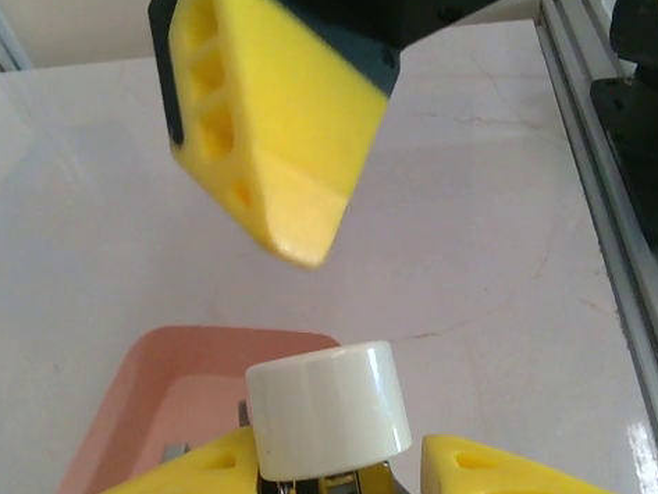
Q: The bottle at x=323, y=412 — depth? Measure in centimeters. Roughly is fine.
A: 7
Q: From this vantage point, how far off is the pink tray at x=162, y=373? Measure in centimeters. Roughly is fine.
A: 33
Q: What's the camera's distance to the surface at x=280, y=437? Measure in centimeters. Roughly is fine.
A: 7
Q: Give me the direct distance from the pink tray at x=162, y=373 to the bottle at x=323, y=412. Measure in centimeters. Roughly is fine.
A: 29
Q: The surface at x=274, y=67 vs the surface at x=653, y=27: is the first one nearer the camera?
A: Yes
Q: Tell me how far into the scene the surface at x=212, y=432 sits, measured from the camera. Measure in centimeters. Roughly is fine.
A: 31
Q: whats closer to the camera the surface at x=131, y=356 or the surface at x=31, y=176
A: surface at x=131, y=356
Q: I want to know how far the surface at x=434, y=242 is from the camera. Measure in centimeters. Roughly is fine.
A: 39
